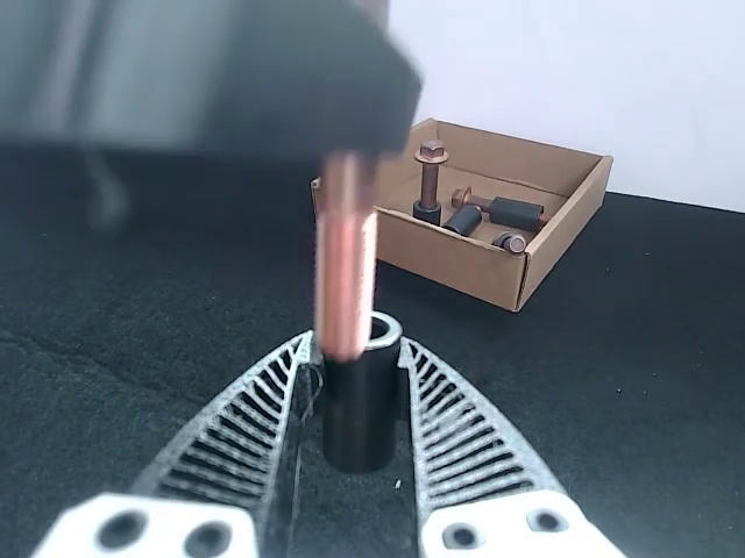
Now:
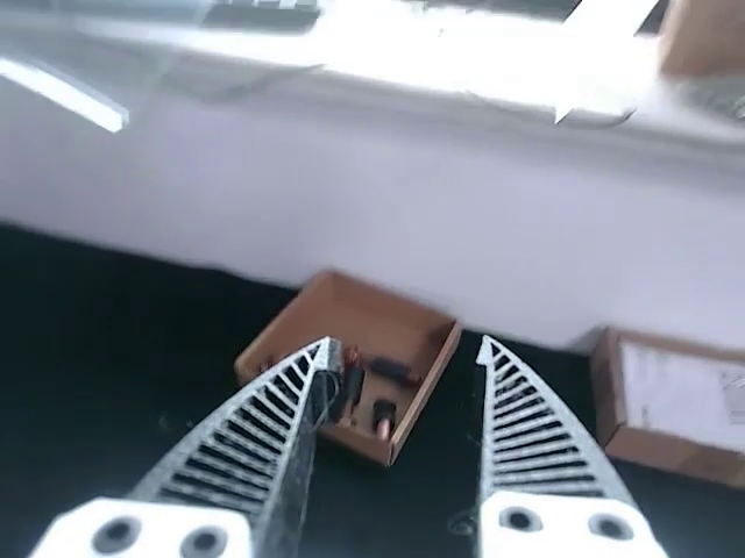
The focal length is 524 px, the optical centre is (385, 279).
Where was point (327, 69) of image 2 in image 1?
out of view
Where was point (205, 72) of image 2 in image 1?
out of view
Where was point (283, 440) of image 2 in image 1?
on the gripper
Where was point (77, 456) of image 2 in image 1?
[103, 278]
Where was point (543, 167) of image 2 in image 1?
out of view
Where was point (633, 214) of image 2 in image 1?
out of view
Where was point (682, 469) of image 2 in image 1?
out of view
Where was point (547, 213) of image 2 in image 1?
out of view
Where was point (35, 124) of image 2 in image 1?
out of view
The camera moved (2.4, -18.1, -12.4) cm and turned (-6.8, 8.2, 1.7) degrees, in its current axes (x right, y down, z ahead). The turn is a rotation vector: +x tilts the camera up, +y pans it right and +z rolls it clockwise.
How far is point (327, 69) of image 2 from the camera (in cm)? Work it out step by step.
Match in image 1: out of view, so can't triangulate
Depth by eye ≈ 43.6 cm
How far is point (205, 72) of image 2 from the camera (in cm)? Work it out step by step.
Match in image 1: out of view, so can't triangulate
Depth by eye ≈ 46.9 cm
